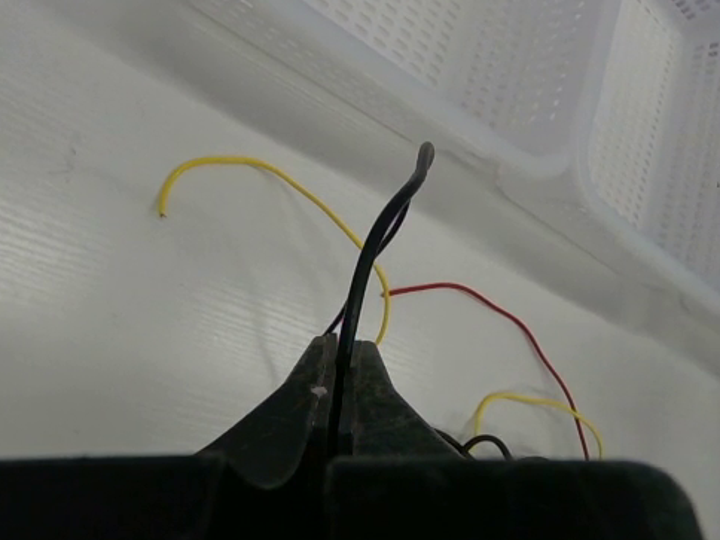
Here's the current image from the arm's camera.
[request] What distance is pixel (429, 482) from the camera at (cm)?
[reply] 3.3 centimeters.
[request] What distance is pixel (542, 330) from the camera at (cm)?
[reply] 46.9 centimeters.
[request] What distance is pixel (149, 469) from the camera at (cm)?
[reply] 3.4 centimeters.
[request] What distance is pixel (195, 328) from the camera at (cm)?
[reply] 32.5 centimeters.
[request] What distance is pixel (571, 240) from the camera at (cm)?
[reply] 48.3 centimeters.
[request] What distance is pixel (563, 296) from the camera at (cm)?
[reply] 48.5 centimeters.
